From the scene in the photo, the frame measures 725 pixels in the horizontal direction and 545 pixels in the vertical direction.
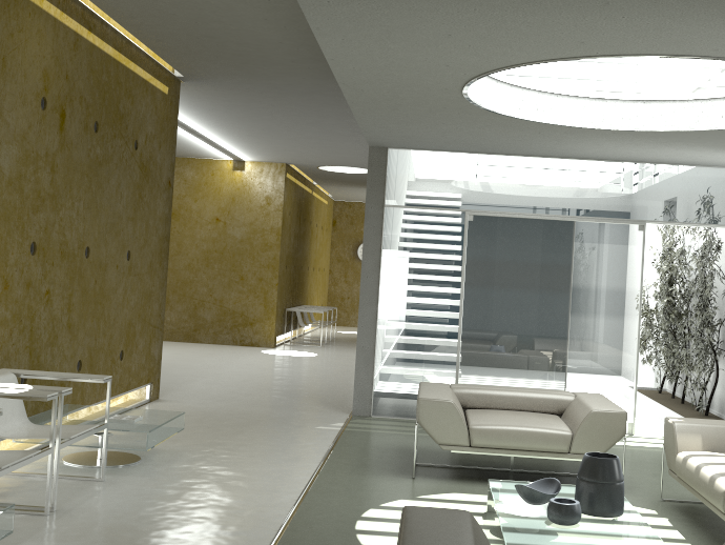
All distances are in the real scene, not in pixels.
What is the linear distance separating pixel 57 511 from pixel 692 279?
837 centimetres

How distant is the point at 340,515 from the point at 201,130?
8.83 meters

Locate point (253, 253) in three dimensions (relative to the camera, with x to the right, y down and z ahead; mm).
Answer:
(-1929, -349, 16682)

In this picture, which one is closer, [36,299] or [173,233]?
[36,299]

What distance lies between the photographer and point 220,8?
6892 millimetres

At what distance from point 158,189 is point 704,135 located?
513 centimetres

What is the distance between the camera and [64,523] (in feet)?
16.6

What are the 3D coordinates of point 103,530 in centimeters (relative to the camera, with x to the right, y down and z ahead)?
(-135, 134, 495)

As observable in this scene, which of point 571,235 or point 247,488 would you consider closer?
point 247,488

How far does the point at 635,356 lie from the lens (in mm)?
9114

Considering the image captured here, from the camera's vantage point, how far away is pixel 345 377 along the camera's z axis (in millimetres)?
12724

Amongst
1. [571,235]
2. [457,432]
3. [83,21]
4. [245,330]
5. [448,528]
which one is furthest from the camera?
[245,330]

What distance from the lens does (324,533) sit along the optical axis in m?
5.10

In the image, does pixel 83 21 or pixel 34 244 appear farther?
pixel 83 21

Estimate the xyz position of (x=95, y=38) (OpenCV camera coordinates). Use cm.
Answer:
(-209, -183, 735)

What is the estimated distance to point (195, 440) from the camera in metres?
7.59

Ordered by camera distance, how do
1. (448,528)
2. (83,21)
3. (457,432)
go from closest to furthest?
(448,528) < (457,432) < (83,21)

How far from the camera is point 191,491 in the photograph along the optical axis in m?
5.88

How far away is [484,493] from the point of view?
6236 mm

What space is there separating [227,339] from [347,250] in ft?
27.1

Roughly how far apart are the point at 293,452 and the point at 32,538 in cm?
276

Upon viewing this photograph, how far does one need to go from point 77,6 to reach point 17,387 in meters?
3.10

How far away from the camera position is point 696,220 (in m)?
9.12
